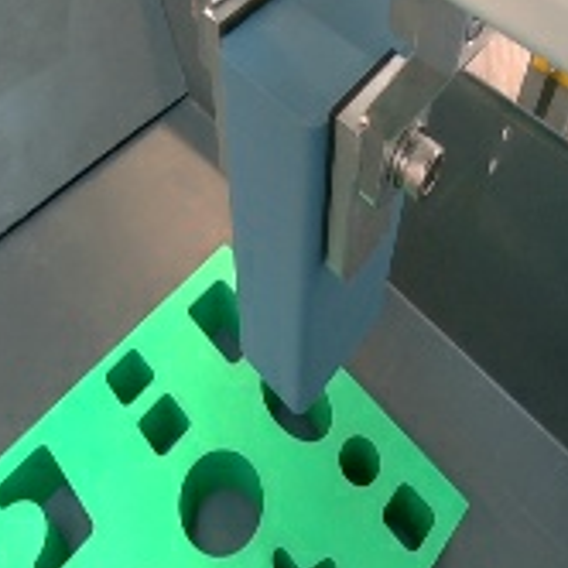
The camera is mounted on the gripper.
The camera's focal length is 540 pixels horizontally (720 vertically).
camera-to-board at (220, 538) minus camera-to-grey-blue block at (306, 193)?
A: 181.0cm B: 92.3cm C: 47.1cm D: 24.0cm
Answer:
D
Which has the larger distance to the camera, the surface at (244, 138) or the surface at (207, 285)?
A: the surface at (244, 138) B: the surface at (207, 285)
Answer:
B
From the camera, how far is the surface at (217, 487)?
A: 37.4cm B: 18.8cm
Answer:
A
How much distance separates the camera from the surface at (381, 152)?
A: 114.4cm B: 52.3cm C: 23.9cm D: 10.9cm
Answer:
D
Need depth of the surface at (552, 514) from the camera.
A: 18.7cm B: 38.0cm
Answer:
B
Let me know the depth of the surface at (186, 467).
A: 22.1cm B: 33.6cm
Answer:
B
The surface at (135, 46) — depth?
A: 55.1cm B: 86.8cm
Answer:
A
